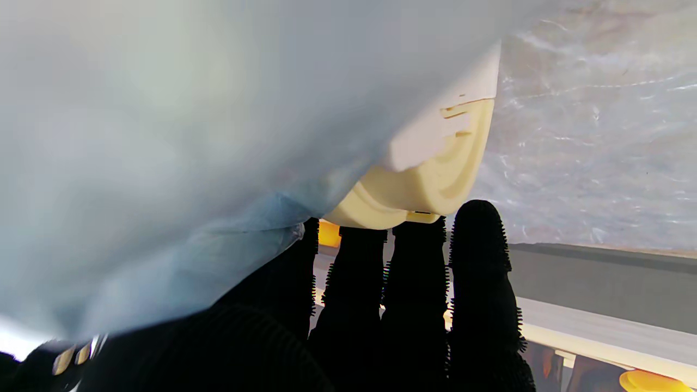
Operator: Let me know how far beyond the surface at (x=549, y=41) the surface at (x=484, y=193) sits along the viewing direction.
Robot: ~7.0 inches
Operator: Say the depth of the surface at (x=636, y=314).
Robot: ~13.3 inches
Operator: How far away from the viewer does the surface at (x=575, y=167) sit?
Robot: ~7.8 inches
